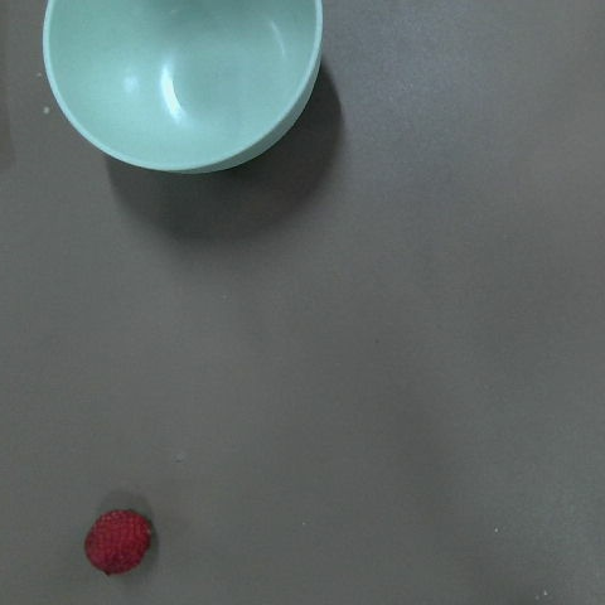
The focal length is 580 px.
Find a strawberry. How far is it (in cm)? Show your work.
Location: (116, 542)
Edge pixels: (93, 526), (143, 556)
Span in pixels = sqrt((143 - 93)**2 + (556 - 526)**2) = 58 px
Real span ~ 2.9 cm
Depth = focal length * real span / span in pixels = 580 * 2.9 / 58 = 29.0 cm
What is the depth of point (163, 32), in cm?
31.9
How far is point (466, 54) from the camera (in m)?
0.311
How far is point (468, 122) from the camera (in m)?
0.310
